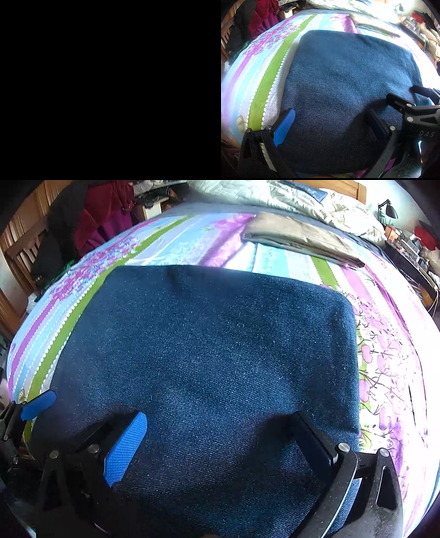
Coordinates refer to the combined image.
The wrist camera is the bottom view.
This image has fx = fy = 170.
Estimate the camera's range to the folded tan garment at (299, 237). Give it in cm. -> 27.6 cm
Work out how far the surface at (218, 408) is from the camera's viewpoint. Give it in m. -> 0.110 m
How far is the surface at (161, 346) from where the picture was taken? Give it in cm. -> 13.5 cm
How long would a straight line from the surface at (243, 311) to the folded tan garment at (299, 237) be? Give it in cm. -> 32.4 cm
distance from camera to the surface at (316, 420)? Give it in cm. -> 10.1 cm
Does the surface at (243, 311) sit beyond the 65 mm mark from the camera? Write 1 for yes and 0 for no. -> 1
